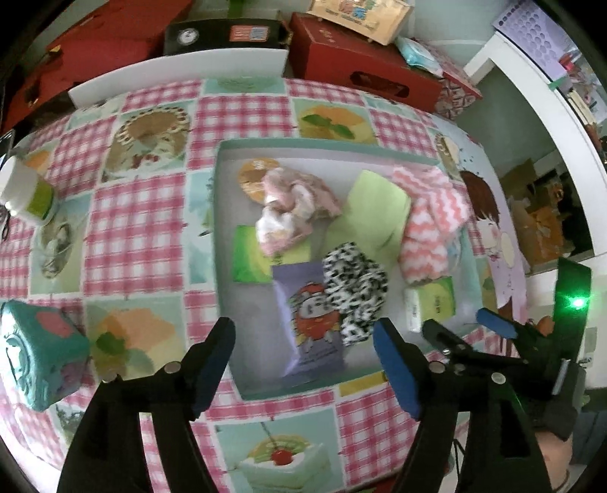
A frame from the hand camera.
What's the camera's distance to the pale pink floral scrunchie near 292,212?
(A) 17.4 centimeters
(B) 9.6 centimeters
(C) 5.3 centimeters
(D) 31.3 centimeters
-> A
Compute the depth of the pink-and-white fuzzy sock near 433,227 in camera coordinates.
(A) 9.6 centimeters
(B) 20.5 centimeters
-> B
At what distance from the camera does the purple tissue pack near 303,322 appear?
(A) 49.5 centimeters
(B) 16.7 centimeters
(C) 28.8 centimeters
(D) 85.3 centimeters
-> B
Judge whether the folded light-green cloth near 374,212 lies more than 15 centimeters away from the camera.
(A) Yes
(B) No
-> A
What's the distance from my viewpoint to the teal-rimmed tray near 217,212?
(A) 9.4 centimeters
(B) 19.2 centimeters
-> B
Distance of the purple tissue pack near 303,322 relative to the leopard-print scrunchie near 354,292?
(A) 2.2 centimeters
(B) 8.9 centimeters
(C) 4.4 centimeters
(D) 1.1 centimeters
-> C
